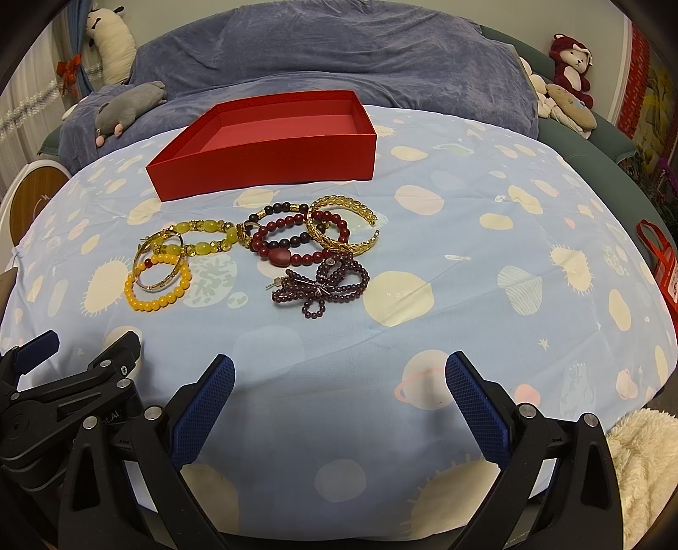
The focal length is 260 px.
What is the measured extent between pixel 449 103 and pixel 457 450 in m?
1.053

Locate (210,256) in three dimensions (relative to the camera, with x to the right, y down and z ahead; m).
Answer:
(-0.102, -0.022, 0.188)

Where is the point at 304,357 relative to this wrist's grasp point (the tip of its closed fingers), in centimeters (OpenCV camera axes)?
(-2.1, 0.4, 1.2)

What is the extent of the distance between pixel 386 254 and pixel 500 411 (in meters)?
0.138

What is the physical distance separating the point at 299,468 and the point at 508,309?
164 millimetres

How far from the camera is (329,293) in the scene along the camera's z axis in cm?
15.9

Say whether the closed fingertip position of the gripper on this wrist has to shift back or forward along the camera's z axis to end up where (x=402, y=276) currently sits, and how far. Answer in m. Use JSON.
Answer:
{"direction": "forward", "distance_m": 0.046}

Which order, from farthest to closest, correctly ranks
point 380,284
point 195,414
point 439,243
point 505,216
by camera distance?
point 505,216, point 439,243, point 380,284, point 195,414

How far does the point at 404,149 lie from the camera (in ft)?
0.991

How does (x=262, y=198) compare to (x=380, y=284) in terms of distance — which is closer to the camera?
(x=380, y=284)

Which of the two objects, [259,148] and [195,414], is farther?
[259,148]

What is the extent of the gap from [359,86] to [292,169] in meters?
0.795

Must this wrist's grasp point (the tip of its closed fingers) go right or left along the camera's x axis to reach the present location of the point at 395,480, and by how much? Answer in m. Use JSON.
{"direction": "right", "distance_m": 0.025}

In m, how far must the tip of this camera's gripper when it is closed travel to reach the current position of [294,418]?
0.041

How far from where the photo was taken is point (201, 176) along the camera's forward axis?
0.222 metres

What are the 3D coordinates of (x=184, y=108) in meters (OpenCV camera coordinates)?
(-0.616, -0.696, 0.722)

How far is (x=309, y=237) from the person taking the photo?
0.194 metres

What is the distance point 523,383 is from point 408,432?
8.2 centimetres

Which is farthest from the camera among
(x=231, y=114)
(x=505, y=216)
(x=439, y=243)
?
(x=231, y=114)

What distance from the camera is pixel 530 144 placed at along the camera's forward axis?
39.7 cm

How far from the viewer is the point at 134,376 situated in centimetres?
12.6

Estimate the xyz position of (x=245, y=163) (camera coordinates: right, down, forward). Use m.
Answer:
(-0.090, -0.115, 0.219)

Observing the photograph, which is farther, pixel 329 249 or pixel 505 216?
pixel 505 216

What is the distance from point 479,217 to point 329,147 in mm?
153

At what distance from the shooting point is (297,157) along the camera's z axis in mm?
220

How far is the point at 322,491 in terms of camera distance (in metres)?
0.096

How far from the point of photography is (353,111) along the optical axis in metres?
0.359
